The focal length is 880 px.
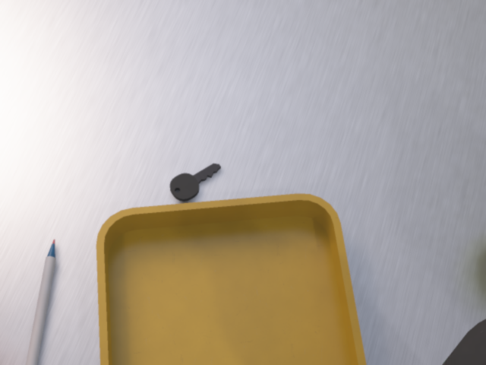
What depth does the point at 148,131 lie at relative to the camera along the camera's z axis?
65.4 cm

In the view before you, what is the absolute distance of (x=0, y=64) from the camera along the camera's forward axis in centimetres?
68.0

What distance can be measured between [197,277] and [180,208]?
0.049 metres

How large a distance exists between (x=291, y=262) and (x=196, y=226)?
72 millimetres

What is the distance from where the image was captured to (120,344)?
57.3cm

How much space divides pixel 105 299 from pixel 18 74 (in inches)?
8.40

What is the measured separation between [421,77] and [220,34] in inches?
6.38

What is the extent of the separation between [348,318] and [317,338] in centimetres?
2.7

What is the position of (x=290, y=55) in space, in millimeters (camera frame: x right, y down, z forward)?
(37, -100, 691)

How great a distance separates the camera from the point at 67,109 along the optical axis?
2.171ft

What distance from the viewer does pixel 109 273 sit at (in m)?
0.596

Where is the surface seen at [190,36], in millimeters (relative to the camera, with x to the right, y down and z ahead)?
(-42, -116, 697)

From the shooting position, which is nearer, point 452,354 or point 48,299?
point 452,354

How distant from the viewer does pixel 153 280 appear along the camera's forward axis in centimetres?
59.5

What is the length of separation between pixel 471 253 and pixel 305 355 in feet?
0.464

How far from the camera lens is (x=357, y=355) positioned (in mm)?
549

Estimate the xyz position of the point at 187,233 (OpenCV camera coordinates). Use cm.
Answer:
(-3.9, 3.5, 61.2)

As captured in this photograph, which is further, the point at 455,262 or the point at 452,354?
the point at 455,262

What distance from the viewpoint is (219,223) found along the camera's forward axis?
0.617 metres

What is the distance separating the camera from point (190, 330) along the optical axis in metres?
0.579
